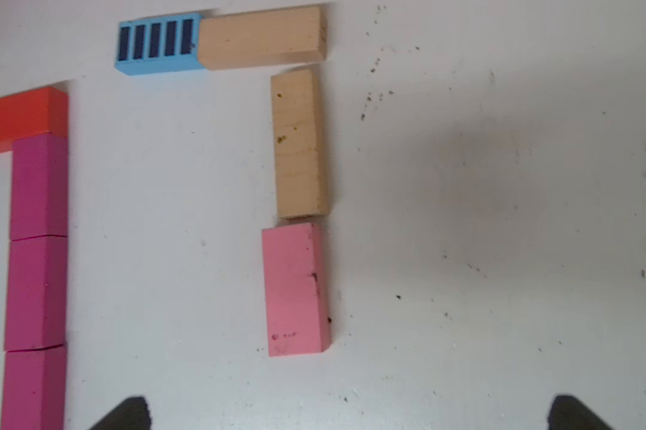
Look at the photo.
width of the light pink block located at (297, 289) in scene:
3.2 cm.
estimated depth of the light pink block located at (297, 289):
20.7 cm.
